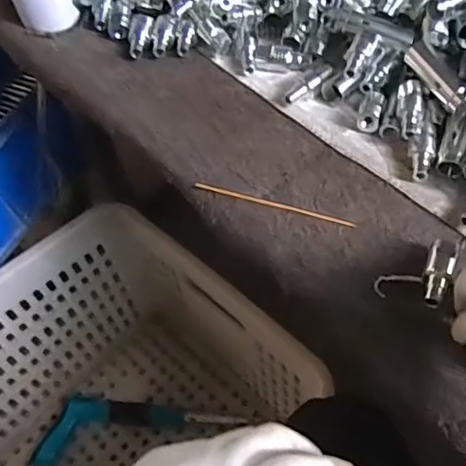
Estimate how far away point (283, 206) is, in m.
0.443
